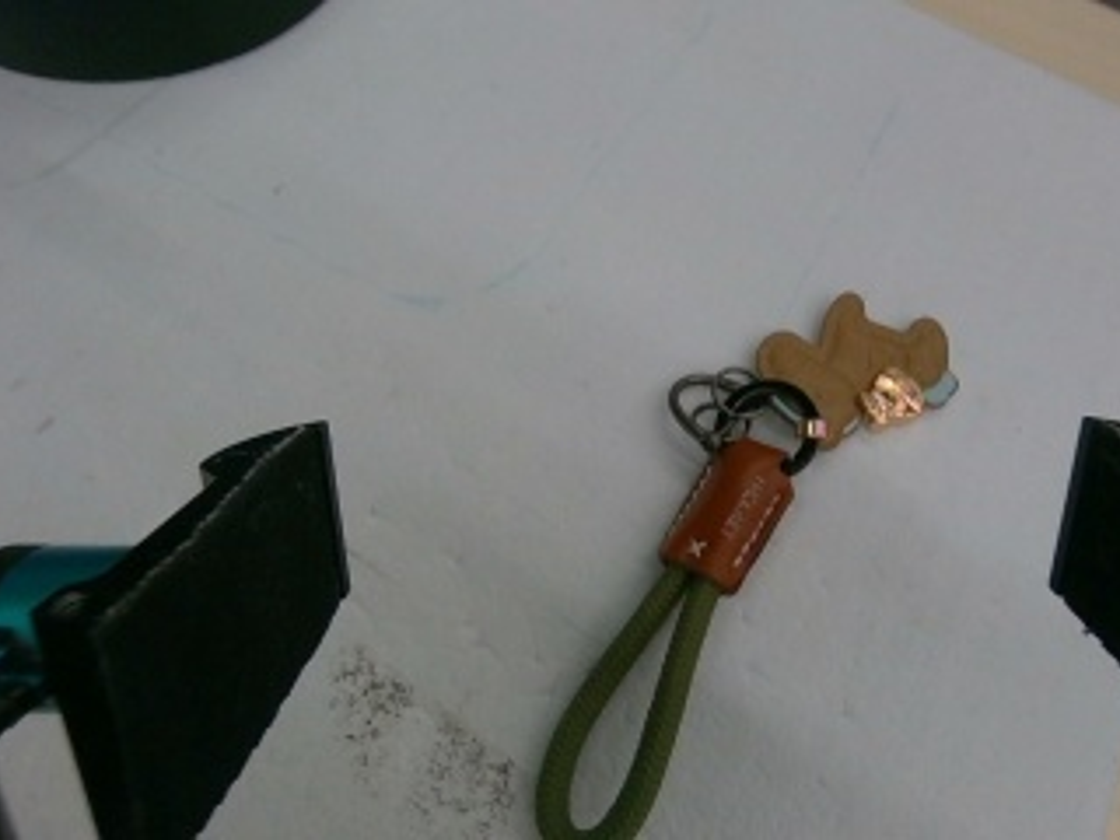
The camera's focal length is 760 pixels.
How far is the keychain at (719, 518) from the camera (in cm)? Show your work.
Physical span ≈ 14.5 cm
Opposite edges: (543, 766), (864, 316)
Span in the image = sqrt((864 - 543)^2 + (766 - 316)^2) = 553 px
Depth = focal length * physical span / span in the image = 760 * 14.5 / 553 = 19.9 cm
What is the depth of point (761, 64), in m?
0.26
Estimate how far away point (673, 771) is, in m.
0.17
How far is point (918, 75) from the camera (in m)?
0.27
